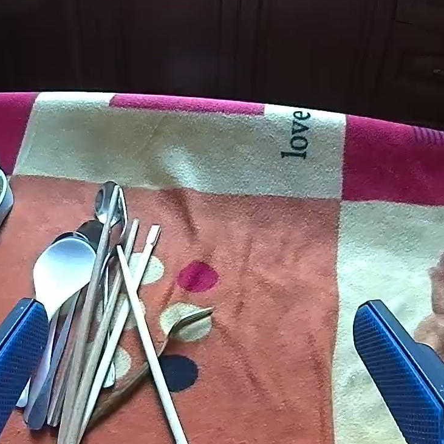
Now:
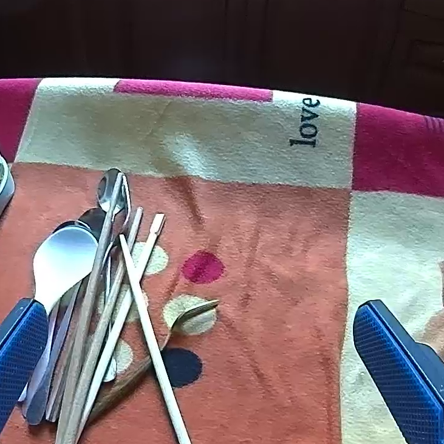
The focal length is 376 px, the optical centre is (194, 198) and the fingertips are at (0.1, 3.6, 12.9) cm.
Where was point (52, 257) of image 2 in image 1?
[51, 267]
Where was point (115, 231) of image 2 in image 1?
[112, 242]
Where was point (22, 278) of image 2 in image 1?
[22, 287]
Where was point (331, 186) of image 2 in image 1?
[322, 197]
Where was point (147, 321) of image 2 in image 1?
[144, 329]
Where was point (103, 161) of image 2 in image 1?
[100, 174]
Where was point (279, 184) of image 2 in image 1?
[271, 196]
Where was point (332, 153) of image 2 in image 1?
[322, 164]
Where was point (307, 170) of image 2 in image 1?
[298, 182]
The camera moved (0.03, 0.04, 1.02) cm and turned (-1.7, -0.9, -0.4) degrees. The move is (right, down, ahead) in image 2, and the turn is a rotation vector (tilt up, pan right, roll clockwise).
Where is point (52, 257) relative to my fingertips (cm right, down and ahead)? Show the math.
Match in image 1: (51, 267)
Lens distortion: too large to triangulate
Estimated depth ≈ 27.8 cm
Right of the camera ≈ -11.2 cm
Down from the camera ≈ 4.7 cm
Offset = (right, down, depth) - fingertips = (-11.2, 4.7, 27.8) - (0.1, 3.6, 12.9) = (-11.3, 1.1, 14.9) cm
Between the fingers? no
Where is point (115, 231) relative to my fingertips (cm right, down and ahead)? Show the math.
Match in image 1: (112, 242)
Lens distortion: small
With the camera's turn undone = (112, 242) rotated by (1.7, 0.9, 0.4) degrees = (118, 230)
Shift in x = 118 - 115 = 3 px, too small to triangulate
Estimated depth ≈ 29.5 cm
Right of the camera = (x - centre x) * depth / focal length = (115 - 194) * 29.5 / 376 = -6.2 cm
Down from the camera = (y - centre y) * depth / focal length = (231 - 198) * 29.5 / 376 = 2.6 cm
Offset = (right, down, depth) - fingertips = (-6.2, 2.6, 29.5) - (0.1, 3.6, 12.9) = (-6.3, -1.0, 16.6) cm
Between the fingers? no
